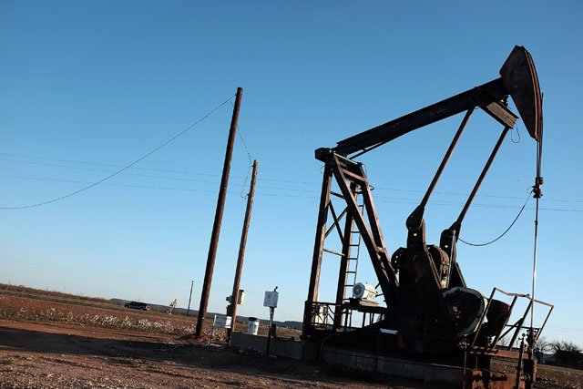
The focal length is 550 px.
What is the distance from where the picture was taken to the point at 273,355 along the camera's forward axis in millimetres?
15164

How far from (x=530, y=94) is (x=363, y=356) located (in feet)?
23.4

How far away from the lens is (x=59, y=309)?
35.0 meters

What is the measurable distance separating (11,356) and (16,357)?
0.10m

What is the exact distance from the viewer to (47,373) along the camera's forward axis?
346 inches

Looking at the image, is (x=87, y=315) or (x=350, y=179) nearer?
(x=350, y=179)

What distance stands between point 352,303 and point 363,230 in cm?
199

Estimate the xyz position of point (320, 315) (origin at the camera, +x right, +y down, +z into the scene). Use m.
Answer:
(0.78, 3.28, 14.99)

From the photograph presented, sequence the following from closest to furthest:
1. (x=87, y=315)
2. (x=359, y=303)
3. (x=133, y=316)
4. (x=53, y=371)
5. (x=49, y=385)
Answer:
(x=49, y=385) < (x=53, y=371) < (x=359, y=303) < (x=87, y=315) < (x=133, y=316)

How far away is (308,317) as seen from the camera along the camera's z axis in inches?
588

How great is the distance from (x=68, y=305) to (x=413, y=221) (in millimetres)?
38372

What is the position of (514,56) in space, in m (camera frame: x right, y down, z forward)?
(5.15, -3.20, 12.83)

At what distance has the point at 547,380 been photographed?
2444 centimetres

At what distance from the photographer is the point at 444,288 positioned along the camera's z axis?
13.0 m

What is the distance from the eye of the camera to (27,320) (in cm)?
2225

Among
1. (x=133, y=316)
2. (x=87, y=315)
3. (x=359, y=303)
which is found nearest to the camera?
(x=359, y=303)

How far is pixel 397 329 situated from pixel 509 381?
2612 mm

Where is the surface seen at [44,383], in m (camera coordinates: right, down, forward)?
(-3.52, 2.69, 7.88)

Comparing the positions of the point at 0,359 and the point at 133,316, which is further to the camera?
the point at 133,316

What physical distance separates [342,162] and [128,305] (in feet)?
206

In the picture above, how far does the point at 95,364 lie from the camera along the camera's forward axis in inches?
427

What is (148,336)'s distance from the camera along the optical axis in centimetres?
2108

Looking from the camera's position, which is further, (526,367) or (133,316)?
(133,316)
